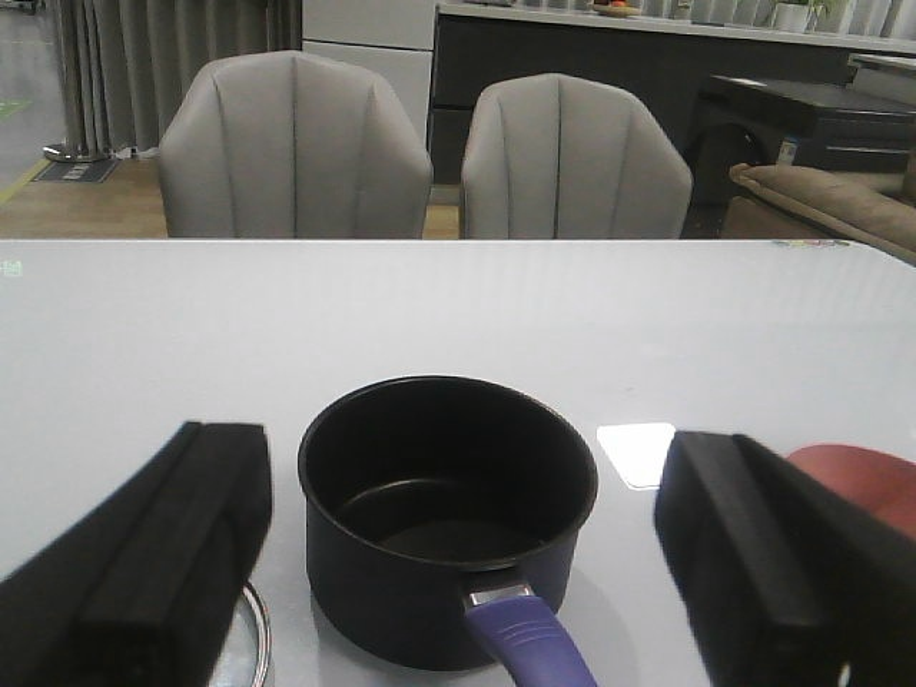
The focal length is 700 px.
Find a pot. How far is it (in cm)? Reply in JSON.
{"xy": [450, 487], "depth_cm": 50.0}
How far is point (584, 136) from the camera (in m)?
1.41
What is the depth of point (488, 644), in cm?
30.0
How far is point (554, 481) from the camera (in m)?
0.44
